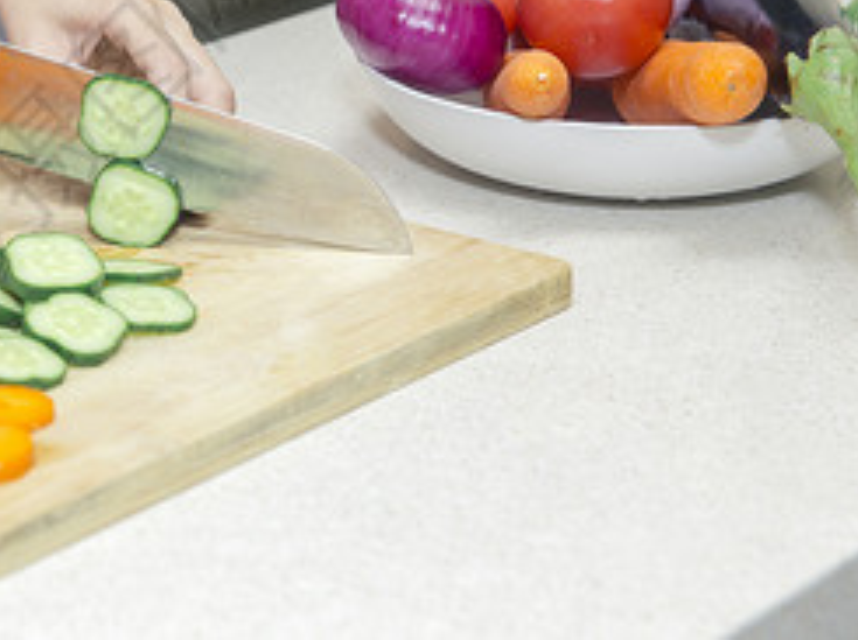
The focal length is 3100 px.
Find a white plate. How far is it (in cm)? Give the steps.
Location: (604, 148)
Endpoints: (386, 113), (835, 155)
Span in the image = sqrt((835 - 386)**2 + (155 - 113)**2) = 451 px
Physical span ~ 21.1 cm
Distance from the camera = focal length * physical span / span in the image = 3100 * 21.1 / 451 = 145.0 cm
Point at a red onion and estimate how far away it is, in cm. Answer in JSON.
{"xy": [421, 26], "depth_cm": 146.2}
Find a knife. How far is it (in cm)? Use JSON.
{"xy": [190, 141], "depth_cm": 144.9}
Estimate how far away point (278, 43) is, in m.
1.75
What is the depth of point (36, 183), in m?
1.52
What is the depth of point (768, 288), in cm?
139.0
